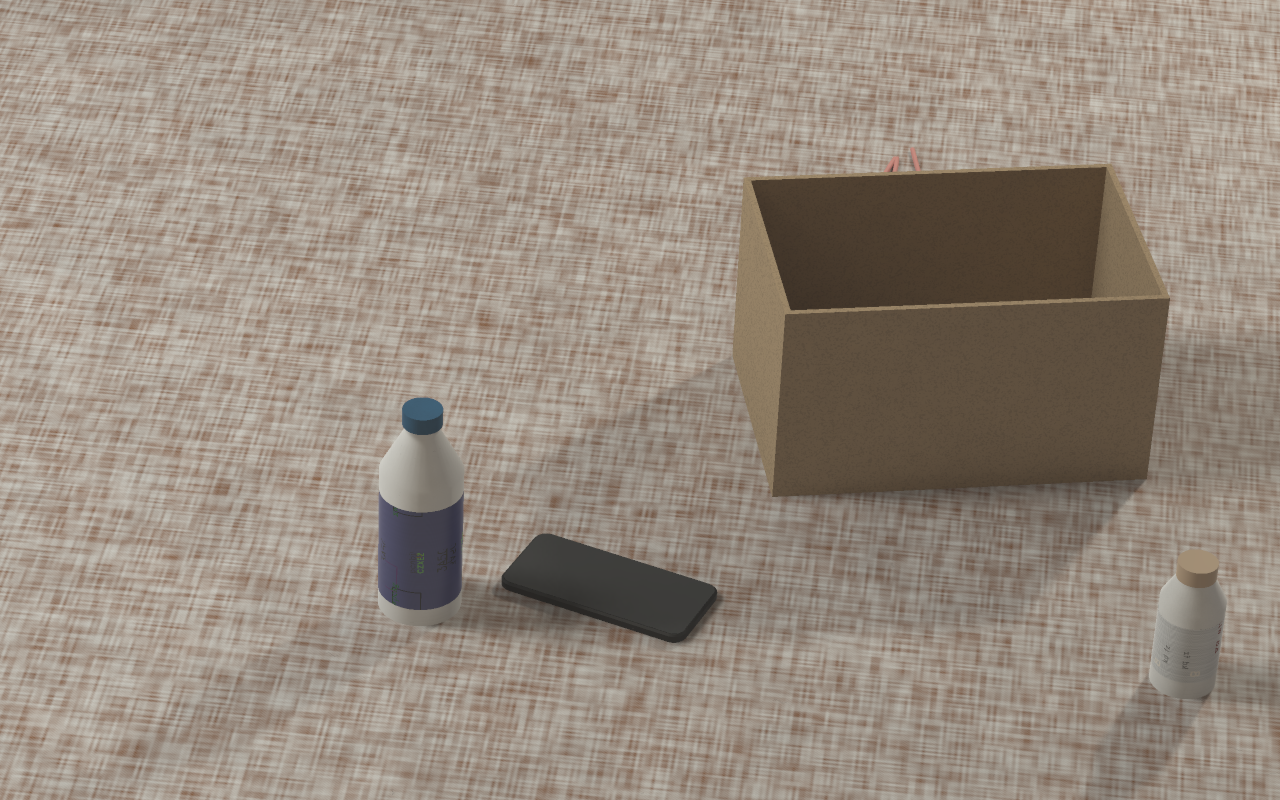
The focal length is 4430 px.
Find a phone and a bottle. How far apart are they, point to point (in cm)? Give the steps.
Phone: pixel (609, 587), depth ≈ 333.0 cm
Bottle: pixel (1189, 628), depth ≈ 322.3 cm
Difference across the image ≈ 42.4 cm
Depth difference = 333.0 − 322.3 = 10.7 cm
Total distance = √(difference across the image² + depth difference²) = √(42.4² + 10.7²) = 43.7 cm
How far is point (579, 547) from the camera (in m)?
3.371
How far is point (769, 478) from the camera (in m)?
3.459
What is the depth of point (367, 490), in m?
3.435
